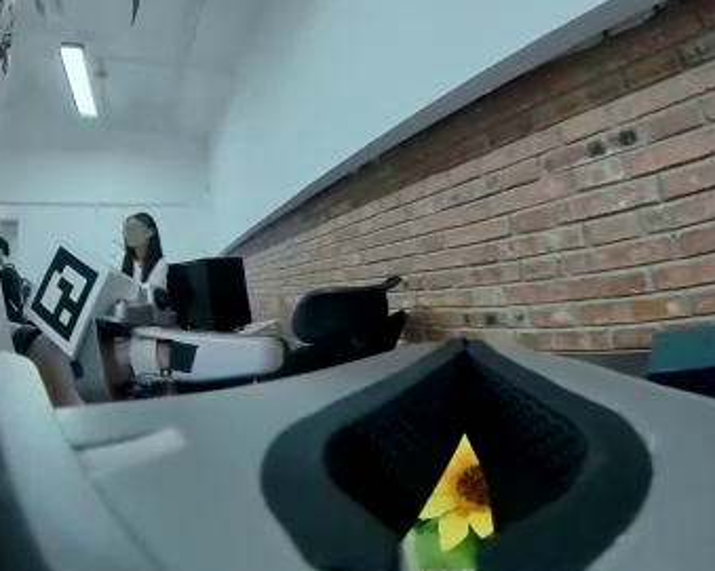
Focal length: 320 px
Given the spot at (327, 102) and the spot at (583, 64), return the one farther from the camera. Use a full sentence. For the spot at (327, 102) versus the spot at (583, 64), the deeper object is the spot at (327, 102).
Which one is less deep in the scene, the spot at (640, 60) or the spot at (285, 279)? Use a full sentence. Looking at the spot at (640, 60) and the spot at (285, 279), the camera sits closer to the spot at (640, 60).
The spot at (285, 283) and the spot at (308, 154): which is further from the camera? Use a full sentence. In this photo, of the spot at (285, 283) and the spot at (308, 154), the more distant one is the spot at (285, 283).
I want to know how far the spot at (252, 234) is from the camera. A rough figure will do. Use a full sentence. Relative to the camera, the spot at (252, 234) sits at a depth of 250 centimetres.
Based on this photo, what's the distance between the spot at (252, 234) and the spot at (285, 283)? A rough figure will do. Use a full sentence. Between the spot at (252, 234) and the spot at (285, 283), the distance is 58 centimetres.
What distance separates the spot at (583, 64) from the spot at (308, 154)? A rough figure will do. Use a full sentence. The 3D distance between the spot at (583, 64) and the spot at (308, 154) comes to 110 centimetres.
